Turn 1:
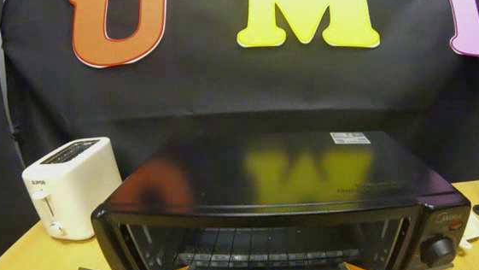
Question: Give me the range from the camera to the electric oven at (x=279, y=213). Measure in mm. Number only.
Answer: 176

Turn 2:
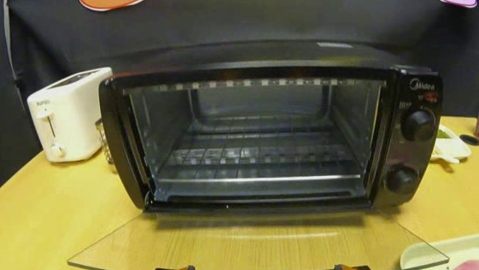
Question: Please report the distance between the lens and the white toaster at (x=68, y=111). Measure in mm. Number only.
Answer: 414

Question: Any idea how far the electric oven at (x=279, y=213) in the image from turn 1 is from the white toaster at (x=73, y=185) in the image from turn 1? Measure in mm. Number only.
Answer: 377

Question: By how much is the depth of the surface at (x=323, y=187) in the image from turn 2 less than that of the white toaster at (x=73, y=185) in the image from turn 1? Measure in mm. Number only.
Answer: 100

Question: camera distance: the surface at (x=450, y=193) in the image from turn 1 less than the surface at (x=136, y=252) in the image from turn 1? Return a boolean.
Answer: true

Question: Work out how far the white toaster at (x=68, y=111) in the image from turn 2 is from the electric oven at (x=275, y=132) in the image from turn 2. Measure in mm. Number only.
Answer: 363

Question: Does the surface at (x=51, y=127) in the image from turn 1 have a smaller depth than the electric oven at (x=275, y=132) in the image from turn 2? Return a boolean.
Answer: false

